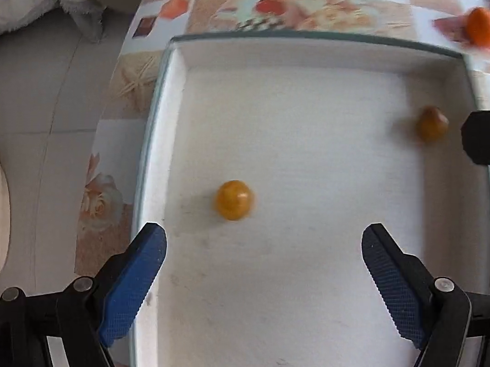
Input: To reach the white tray seen at (x=307, y=52), does the yellow-orange tomato seen at (x=233, y=199) need to go left or right, judging by the image?
A. left
B. right
Output: B. right
Input: If the robot picked up the yellow-orange tomato seen at (x=233, y=199), which horizontal direction would it need to carry it to reach the brown tomato seen at (x=431, y=124)?
A. right
B. left
Output: A. right
Input: On the screen, which way vertically is the yellow-orange tomato seen at (x=233, y=199) from the brown tomato seen at (x=431, y=124)? Up or down?
A. up
B. down
Output: B. down
Input: Which vertical direction in the frame gets the brown tomato seen at (x=431, y=124) over to the white tray seen at (x=307, y=52)?
A. down
B. up
Output: B. up
